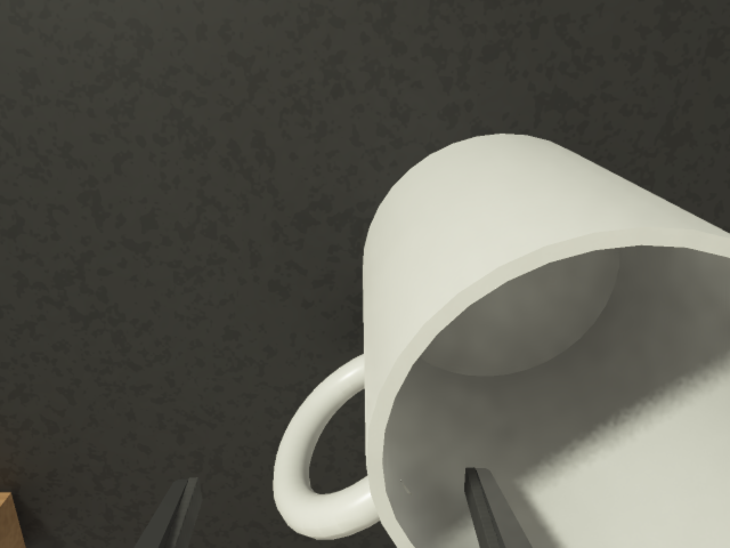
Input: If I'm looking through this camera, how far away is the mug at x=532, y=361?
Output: around 20.2 cm
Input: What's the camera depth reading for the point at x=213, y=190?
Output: around 18.1 cm
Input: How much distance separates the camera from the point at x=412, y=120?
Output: around 17.3 cm
